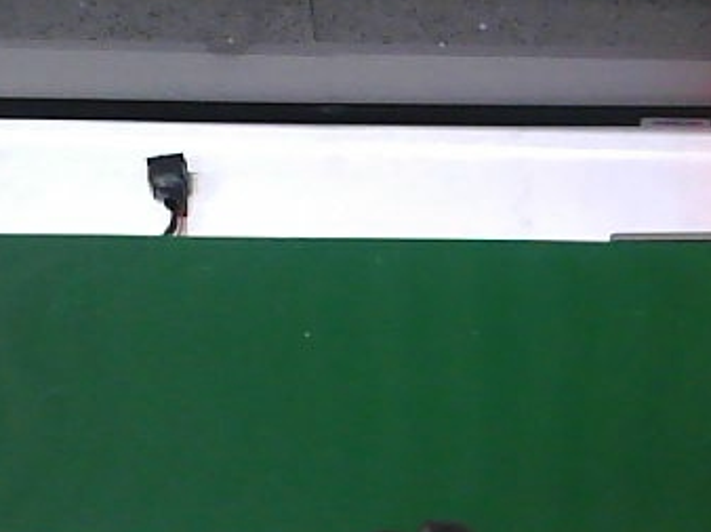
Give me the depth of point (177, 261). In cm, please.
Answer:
42.8 centimetres
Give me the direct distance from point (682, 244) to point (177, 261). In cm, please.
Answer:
20.3 centimetres
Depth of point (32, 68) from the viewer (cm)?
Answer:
62.7 centimetres
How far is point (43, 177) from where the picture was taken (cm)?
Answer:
60.2 centimetres
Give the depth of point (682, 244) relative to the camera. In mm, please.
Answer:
407 millimetres
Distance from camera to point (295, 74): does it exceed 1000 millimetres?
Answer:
no
